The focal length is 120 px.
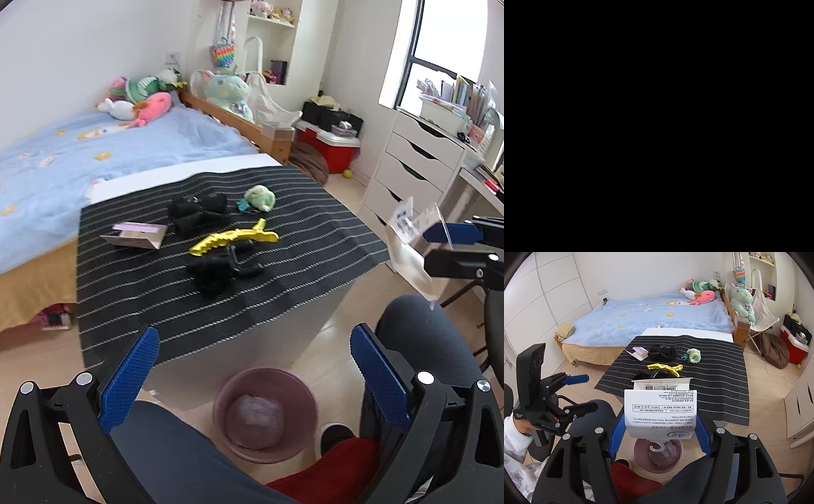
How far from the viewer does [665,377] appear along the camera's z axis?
1.025 ft

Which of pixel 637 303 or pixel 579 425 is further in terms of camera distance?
pixel 637 303

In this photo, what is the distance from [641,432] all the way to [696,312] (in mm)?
931

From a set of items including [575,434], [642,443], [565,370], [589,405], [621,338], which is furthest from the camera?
[565,370]

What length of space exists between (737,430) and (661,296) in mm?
1623

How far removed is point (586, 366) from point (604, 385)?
1.268m

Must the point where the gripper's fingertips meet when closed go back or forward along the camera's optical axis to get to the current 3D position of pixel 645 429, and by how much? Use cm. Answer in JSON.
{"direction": "back", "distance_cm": 2.7}

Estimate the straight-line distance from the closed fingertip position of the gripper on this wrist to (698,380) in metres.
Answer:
0.187

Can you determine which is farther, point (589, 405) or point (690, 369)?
point (690, 369)

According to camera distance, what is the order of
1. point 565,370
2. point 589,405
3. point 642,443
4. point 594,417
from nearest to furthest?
point 589,405, point 594,417, point 642,443, point 565,370

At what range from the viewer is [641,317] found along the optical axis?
0.880m

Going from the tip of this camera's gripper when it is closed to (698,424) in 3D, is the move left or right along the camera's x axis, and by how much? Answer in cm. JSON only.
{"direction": "right", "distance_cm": 3.2}

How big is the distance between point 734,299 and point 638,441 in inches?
53.80

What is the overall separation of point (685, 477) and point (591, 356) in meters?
1.122

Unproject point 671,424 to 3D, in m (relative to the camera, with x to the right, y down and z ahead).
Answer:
(0.011, 0.041, 0.098)

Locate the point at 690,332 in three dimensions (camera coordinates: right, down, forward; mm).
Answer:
(128, -185, 451)

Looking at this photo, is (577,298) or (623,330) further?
(577,298)

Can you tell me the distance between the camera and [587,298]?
5.581 feet

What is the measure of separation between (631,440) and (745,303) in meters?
1.470

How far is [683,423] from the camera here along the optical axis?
98mm

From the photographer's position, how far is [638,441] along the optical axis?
48.2cm

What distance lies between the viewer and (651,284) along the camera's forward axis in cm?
129.6

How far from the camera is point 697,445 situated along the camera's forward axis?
582 millimetres

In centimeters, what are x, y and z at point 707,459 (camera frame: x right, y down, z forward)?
(10.2, 17.1, 19.0)

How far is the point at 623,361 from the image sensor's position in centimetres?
40.2

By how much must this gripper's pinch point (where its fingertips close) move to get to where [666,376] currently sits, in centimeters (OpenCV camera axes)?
(1.8, -4.0, 18.3)

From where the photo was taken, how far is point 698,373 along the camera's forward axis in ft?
0.989
